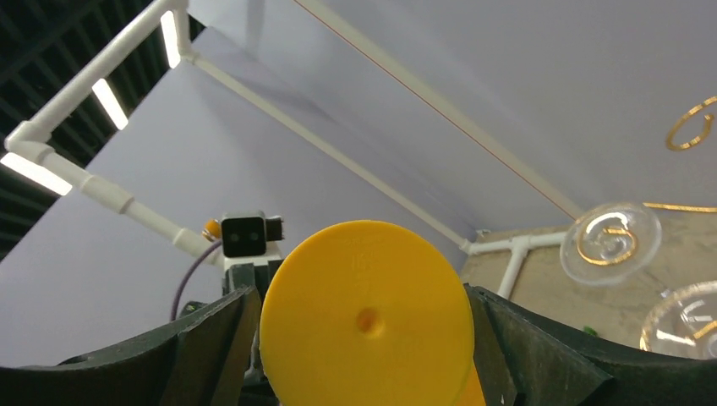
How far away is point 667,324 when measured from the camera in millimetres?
198

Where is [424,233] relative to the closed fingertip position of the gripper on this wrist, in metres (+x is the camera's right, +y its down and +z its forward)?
(0.169, 0.048, 0.901)

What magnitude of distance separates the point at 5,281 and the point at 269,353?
0.92m

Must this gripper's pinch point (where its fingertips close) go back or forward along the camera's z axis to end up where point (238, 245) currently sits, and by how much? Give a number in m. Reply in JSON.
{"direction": "forward", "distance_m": 0.211}

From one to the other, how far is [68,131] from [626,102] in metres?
3.37

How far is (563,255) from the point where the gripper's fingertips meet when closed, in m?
0.21

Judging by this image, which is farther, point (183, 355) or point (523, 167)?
point (523, 167)

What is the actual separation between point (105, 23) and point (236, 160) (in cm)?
208.3

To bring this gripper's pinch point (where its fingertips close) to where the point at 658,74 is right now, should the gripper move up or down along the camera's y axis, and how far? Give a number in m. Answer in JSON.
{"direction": "up", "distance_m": 0.190}

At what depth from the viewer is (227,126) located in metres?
0.90

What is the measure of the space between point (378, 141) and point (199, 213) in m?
0.48

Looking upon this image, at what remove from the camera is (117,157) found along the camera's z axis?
816mm

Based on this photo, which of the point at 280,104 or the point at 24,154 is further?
the point at 280,104

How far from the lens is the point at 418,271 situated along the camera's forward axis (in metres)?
0.12

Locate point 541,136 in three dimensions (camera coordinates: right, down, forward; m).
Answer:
(0.310, -0.125, 0.641)

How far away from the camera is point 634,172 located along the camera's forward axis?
595mm

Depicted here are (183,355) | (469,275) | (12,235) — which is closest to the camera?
(183,355)

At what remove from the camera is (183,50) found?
31.21 inches

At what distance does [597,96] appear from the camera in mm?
517

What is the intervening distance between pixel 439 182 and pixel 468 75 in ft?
1.31

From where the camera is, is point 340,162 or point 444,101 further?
point 340,162

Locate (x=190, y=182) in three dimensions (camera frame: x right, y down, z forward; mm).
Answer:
(-411, -61, 860)

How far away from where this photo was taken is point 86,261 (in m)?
0.77

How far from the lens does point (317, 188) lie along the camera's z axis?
3.147 feet

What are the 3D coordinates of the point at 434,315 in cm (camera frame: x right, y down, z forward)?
(2.2, 3.5, 11.8)

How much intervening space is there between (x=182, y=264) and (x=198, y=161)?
0.800 ft

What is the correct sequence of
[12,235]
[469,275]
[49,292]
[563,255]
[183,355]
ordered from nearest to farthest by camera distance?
[183,355] < [563,255] < [49,292] < [469,275] < [12,235]
